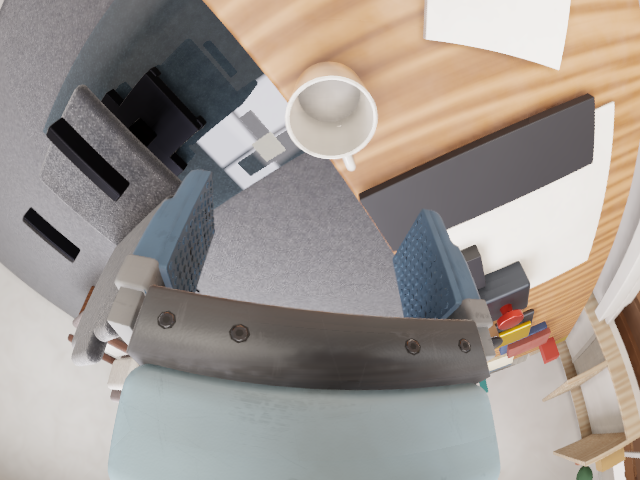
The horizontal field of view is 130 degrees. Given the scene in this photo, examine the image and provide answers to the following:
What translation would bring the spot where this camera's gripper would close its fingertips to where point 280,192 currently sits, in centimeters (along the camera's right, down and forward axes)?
(-19.2, -22.5, 123.6)

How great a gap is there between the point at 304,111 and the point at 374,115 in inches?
4.68

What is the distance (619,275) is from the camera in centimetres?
66.4

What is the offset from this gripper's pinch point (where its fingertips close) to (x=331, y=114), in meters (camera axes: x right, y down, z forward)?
(0.018, -0.152, 0.206)

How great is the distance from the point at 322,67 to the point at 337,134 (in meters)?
0.08

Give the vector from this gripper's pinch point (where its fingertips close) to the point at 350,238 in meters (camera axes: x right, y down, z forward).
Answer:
(0.177, 0.001, 1.472)

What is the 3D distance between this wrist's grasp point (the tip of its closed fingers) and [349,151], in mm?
176

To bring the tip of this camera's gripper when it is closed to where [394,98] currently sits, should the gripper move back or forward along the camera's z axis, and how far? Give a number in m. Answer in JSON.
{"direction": "forward", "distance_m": 0.192}

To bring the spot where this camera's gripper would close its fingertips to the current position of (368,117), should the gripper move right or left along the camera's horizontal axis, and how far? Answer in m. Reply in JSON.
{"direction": "right", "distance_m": 0.054}

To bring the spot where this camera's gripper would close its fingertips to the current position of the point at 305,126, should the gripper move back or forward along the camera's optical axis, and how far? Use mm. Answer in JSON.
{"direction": "forward", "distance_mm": 179}

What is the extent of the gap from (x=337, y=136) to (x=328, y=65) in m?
0.09

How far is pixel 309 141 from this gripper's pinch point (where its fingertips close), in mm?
189

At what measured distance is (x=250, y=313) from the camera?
0.06m

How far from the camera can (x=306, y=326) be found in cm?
6.5

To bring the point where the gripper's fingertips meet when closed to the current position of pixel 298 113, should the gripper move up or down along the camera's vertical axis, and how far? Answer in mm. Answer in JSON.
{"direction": "up", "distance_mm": 139}

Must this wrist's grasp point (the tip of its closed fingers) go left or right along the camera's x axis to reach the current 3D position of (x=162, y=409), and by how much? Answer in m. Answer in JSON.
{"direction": "left", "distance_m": 0.028}

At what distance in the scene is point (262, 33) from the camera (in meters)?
0.26

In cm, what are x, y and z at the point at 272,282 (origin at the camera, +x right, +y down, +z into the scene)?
(-33.0, 29.5, 191.9)

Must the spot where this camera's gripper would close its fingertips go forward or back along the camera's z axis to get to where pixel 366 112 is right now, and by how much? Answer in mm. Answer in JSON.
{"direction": "forward", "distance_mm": 154}

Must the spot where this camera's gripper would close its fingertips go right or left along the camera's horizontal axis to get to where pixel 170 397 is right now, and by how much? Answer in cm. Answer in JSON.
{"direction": "left", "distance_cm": 2.7}
